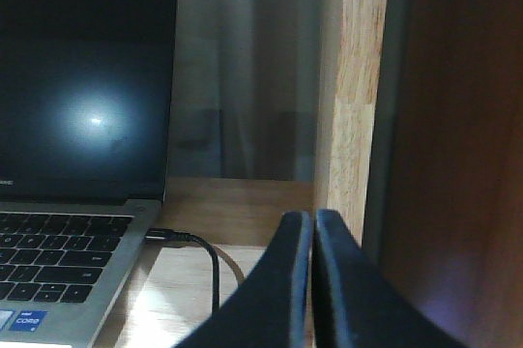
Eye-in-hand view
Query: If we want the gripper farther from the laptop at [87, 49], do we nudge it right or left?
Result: right
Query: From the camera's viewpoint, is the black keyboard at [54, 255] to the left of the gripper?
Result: Yes
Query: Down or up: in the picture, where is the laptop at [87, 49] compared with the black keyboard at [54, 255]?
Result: up
